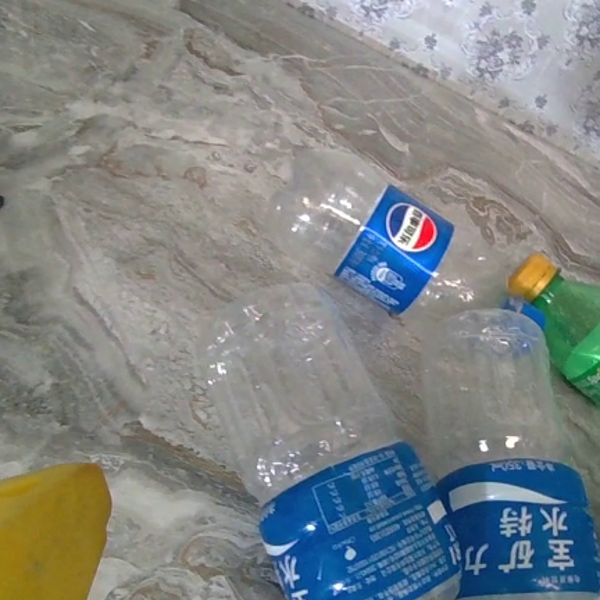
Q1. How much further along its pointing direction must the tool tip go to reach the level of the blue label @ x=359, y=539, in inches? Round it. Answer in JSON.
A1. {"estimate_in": 2}

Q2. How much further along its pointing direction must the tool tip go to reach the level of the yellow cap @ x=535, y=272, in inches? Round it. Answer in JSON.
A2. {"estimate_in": 8}

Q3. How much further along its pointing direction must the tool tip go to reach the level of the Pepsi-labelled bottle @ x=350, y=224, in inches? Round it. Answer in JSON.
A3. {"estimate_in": 7}

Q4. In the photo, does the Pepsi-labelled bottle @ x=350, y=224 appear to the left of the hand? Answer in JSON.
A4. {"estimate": true}

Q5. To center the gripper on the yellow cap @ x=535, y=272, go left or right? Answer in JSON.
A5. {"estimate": "right"}

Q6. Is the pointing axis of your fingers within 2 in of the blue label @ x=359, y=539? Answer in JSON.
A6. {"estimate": false}

